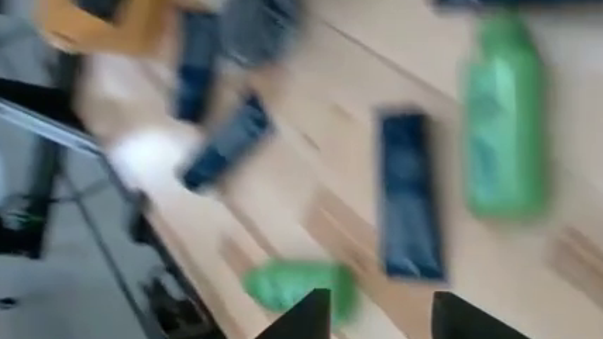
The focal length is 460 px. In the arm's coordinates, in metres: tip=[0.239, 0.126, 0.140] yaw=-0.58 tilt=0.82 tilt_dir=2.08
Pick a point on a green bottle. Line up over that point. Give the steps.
Green bottle: at (505, 177)
Spot straight below the gripper: (582, 271)
Error right in the image ≈ -0.028 m
Error up in the image ≈ 0.044 m
Image right, in the arm's axes = (cos(yaw), sin(yaw)) = (cos(-0.58), sin(-0.58)) = (0.836, -0.548)
Image up, in the arm's axes = (-sin(yaw), cos(yaw)) = (0.548, 0.836)
Move = error right × image right + error up × image up = -0.028 × (0.836, -0.548) + 0.044 × (0.548, 0.836) = (0.001, 0.052) m
Goal = tip + move = (0.239, 0.126) + (0.001, 0.052) = (0.240, 0.178) m
Length of the move = √(0.001² + 0.052²) = 0.052 m
Lined up before moving (within 0.02 m)? 0.052 ≥ 0.02, so no
